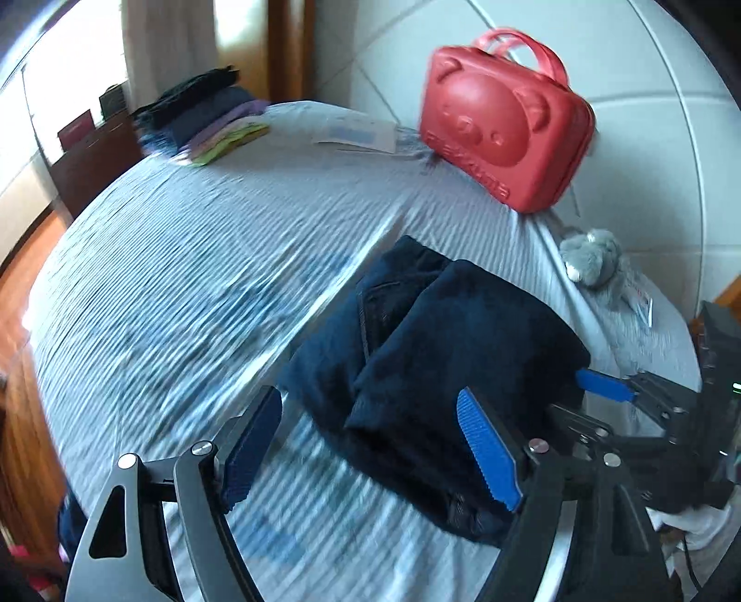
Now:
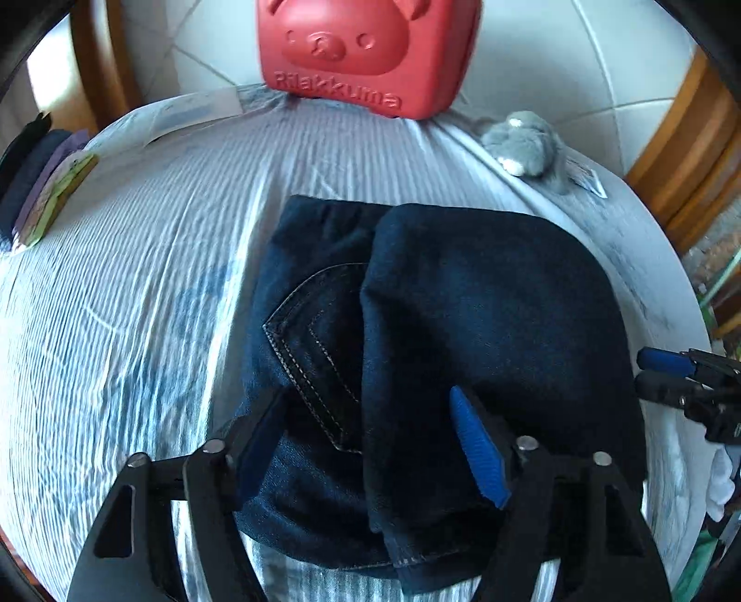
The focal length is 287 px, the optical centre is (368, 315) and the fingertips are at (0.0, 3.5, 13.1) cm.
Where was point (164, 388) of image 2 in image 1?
[275, 306]
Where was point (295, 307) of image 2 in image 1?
[380, 292]
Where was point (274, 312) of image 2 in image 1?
[368, 290]
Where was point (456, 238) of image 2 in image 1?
[487, 297]
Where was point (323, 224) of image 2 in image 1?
[417, 258]
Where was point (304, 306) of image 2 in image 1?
[386, 294]
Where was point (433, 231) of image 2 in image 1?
[473, 280]
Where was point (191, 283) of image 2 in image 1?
[321, 256]
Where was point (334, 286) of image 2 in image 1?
[407, 292]
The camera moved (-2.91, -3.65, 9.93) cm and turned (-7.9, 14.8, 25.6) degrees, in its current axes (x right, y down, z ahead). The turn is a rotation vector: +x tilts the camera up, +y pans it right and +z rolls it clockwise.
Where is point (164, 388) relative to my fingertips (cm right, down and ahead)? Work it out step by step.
Same point in image 1: (275, 306)
Lens distortion: too large to triangulate
Depth by eye ≈ 15.1 cm
Right of the camera ≈ -13.6 cm
Down from the camera ≈ 4.9 cm
From the fingertips = (right, down, depth) - fingertips = (-13.6, 4.9, 15.1) - (0.0, 3.5, 13.1) = (-13.6, 1.4, 2.0) cm
Is that point where the fingertips would close? no
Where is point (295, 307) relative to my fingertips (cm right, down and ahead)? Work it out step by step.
Same point in image 1: (380, 292)
Lens distortion: small
Corrected for the turn = (380, 292) rotated by (7.9, -14.8, -25.6) degrees = (286, 265)
Shift in y = 265 - 307 = -42 px
Pixels from centre = 265 - 315 = -50 px
Depth = (focal length × move down - pixels from centre × move ahead) / shift = (287 × (-3.65) - (-50) × 9.93) / (-42) = (-1047.55 - (-496.5)) / (-42) = -551.05 / (-42) = 13.1 cm
Right of the camera = (x - centre x) × depth / focal length = (295 - 368) × 13.1 / 287 = -3.3 cm
Down from the camera = (y - centre y) × depth / focal length = (307 - 315) × 13.1 / 287 = -0.4 cm
From the fingertips = (right, down, depth) - fingertips = (-3.3, -0.4, 13.1) - (0.0, 3.5, 13.1) = (-3.3, -3.9, 0.0) cm
Is that point where the fingertips would close? no
